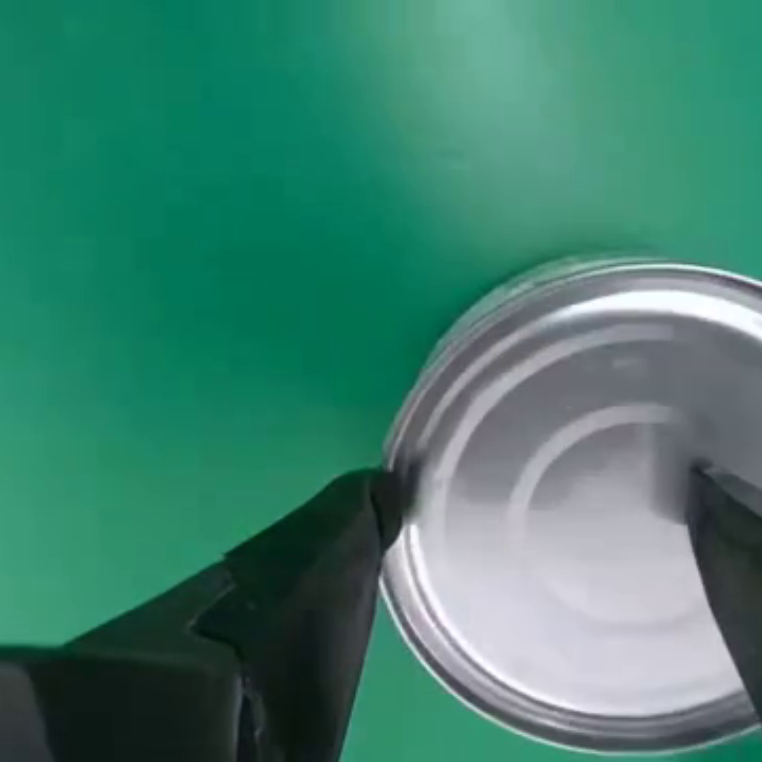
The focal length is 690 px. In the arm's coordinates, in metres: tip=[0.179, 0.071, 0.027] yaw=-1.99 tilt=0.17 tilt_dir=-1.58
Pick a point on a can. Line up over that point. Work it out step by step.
Can: pixel (652, 498)
Going straight down, the gripper lands at: (536, 481)
Gap right in the picture ~ 0.020 m
Gap up in the picture ~ -0.003 m
Picture right, in the arm's axes = (cos(yaw), sin(yaw)) = (cos(-1.99), sin(-1.99)) = (-0.407, -0.913)
Picture up, in the arm's axes = (-sin(yaw), cos(yaw)) = (0.913, -0.407)
Move = gap right * picture right + gap up * picture up = 0.020 * (-0.407, -0.913) + (-0.003) * (0.913, -0.407) = (-0.011, -0.017) m
Target = tip + move = (0.179, 0.071) + (-0.011, -0.017) = (0.168, 0.054) m
Distance to move = sqrt((-0.011)**2 + (-0.017)**2) = 0.02025 m
Lined up before the move (within 0.02 m)? 0.02025 >= 0.02, so no
